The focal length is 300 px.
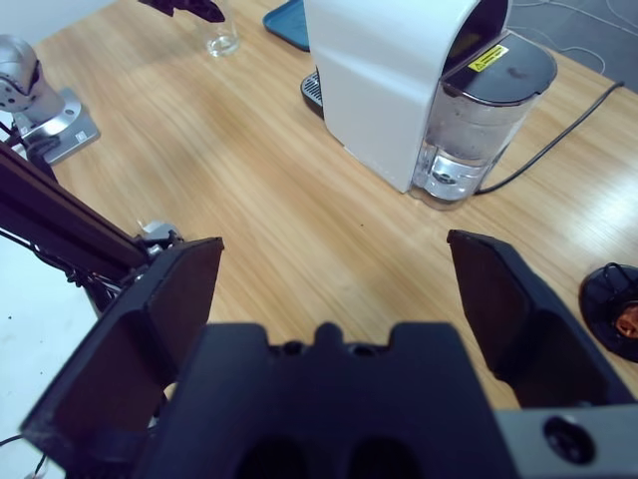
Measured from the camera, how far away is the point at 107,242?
29.9 cm

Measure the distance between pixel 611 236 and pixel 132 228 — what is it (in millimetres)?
635

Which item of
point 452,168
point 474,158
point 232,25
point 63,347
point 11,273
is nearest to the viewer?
point 474,158

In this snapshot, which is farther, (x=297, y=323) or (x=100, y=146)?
(x=100, y=146)

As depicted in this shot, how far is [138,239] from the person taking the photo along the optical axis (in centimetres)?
38.9

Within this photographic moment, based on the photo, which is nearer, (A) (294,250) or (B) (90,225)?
(B) (90,225)

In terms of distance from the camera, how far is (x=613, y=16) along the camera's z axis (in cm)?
169.2

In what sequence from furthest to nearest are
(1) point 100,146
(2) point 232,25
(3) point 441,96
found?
(2) point 232,25 > (1) point 100,146 > (3) point 441,96

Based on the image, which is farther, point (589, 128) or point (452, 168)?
point (589, 128)

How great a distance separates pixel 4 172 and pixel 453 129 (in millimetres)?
368

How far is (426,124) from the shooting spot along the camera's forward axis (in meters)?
0.303

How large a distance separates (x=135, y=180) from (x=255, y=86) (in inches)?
10.40

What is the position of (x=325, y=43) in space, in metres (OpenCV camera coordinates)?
(-0.002, -0.246, 0.344)

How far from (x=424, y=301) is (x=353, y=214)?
0.483ft

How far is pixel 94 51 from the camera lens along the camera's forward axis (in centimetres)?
63.9

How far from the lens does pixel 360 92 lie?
0.346 meters

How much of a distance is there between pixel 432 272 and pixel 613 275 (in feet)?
0.655

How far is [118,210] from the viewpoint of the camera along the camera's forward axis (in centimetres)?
44.0

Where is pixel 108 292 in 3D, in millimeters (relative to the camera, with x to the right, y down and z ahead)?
(-249, 44, 334)

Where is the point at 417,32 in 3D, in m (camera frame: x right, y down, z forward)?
(0.076, -0.189, 0.250)

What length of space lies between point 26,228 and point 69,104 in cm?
43.6

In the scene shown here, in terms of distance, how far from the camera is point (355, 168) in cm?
43.7

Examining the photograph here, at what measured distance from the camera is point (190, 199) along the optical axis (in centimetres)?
43.7
